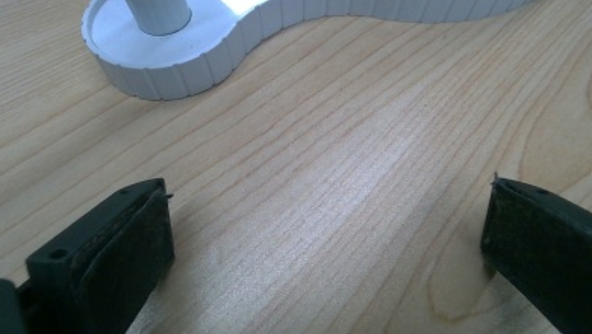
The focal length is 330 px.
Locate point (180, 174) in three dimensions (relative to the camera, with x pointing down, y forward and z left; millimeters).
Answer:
(2, 106, 37)

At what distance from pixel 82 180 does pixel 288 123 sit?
7.0 centimetres

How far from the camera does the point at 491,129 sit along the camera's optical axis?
0.117 metres

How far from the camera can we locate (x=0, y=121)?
0.116m

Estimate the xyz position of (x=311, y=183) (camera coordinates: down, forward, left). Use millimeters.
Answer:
(5, 105, -5)

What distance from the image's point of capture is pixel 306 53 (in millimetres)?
132

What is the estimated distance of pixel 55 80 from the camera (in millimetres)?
125

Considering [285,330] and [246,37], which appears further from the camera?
[246,37]

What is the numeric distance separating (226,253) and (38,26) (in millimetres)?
131

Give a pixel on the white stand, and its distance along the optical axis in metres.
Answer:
[199,55], 0.110 metres

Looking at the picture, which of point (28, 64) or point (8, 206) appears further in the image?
point (28, 64)

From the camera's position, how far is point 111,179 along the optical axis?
105 millimetres

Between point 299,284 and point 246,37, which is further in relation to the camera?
point 246,37

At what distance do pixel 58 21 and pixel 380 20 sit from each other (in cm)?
13.8

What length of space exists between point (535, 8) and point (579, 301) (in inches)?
5.41

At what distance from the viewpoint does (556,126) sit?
0.118 meters

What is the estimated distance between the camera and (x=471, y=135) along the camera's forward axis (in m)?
0.115

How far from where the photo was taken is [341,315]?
0.087 m
